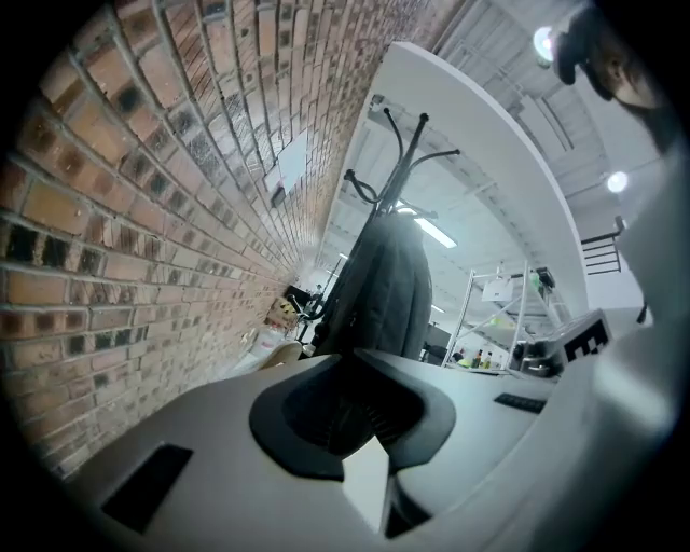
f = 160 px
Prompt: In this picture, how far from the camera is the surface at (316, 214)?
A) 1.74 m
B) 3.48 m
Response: A) 1.74 m

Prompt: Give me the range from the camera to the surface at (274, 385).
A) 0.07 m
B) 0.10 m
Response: A) 0.07 m

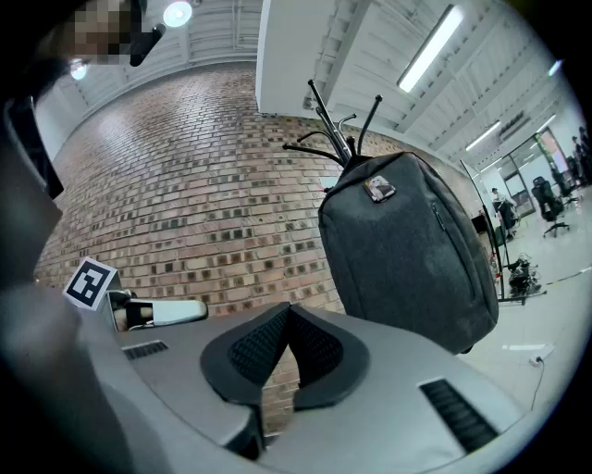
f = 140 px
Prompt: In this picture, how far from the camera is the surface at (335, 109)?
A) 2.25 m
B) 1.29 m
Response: B) 1.29 m

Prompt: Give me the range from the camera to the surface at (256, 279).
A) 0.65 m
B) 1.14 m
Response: A) 0.65 m

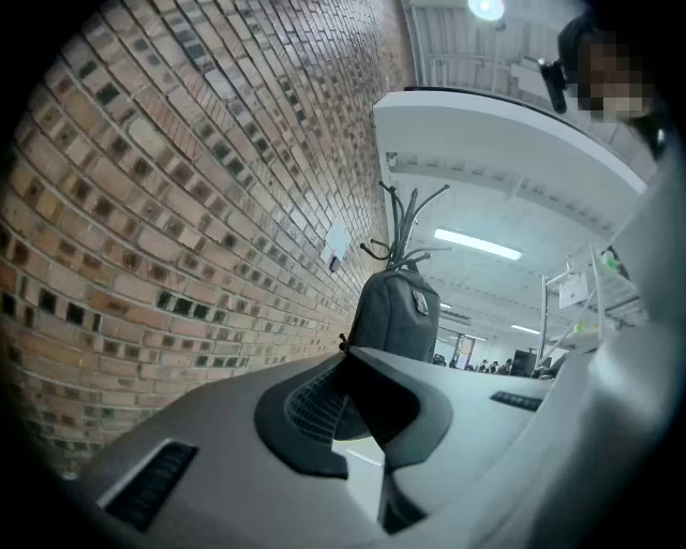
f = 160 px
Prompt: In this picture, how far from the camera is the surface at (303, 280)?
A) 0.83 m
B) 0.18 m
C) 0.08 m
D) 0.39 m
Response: A) 0.83 m

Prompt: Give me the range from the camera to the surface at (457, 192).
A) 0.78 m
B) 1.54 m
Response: B) 1.54 m

